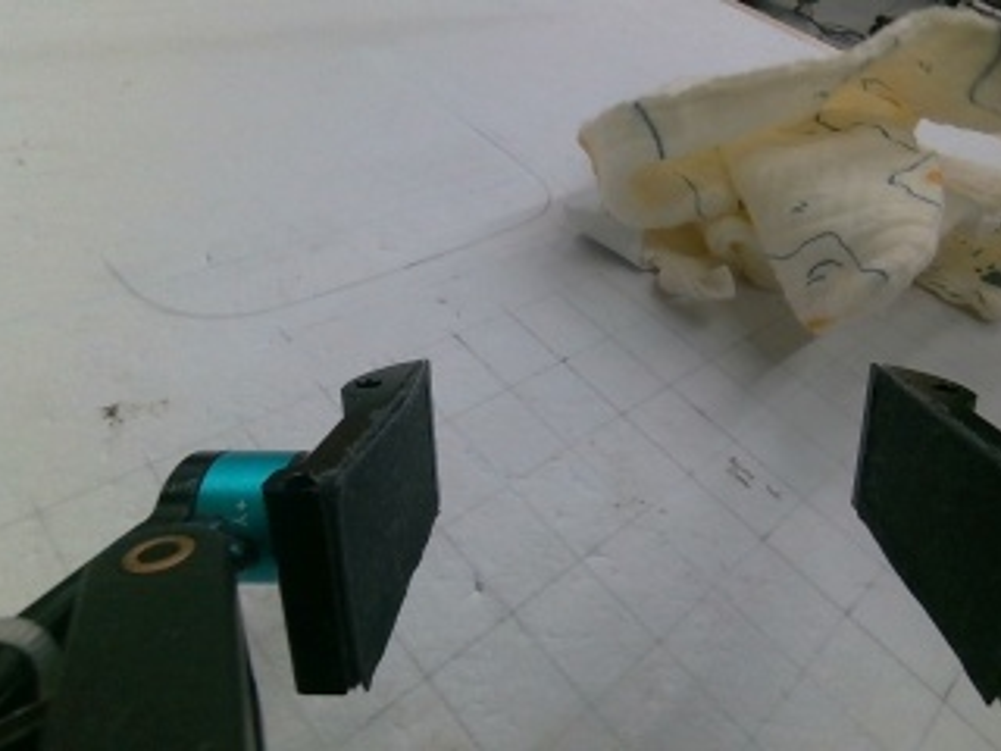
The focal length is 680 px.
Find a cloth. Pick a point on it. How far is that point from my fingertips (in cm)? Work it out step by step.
Where the fingertips would meet: pixel (640, 420), depth ≈ 11.4 cm
Cloth: pixel (777, 186), depth ≈ 19.3 cm
Ahead = object depth − fingertip depth = 19.3 − 11.4 = 7.9 cm
Right of the fingertips ≈ 4.6 cm
Down from the fingertips ≈ -6.1 cm
Total distance = √(ahead² + right² + down²) = √(7.9² + 4.6² + (-6.1)²) = 11.0 cm
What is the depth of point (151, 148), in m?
0.225
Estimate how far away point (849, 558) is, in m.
0.165
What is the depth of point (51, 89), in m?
0.237
